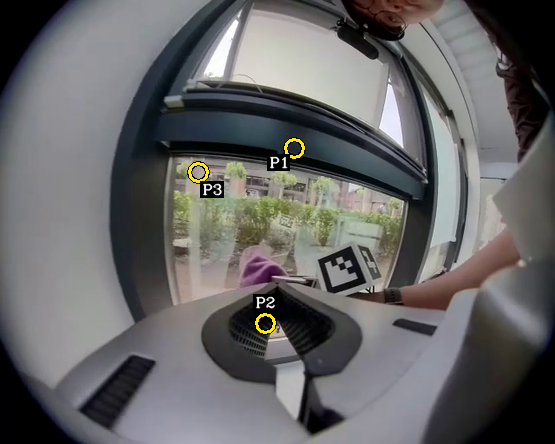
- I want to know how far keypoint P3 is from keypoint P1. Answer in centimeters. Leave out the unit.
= 22.8
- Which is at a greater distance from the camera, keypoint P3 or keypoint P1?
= keypoint P3
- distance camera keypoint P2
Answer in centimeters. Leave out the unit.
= 6.9
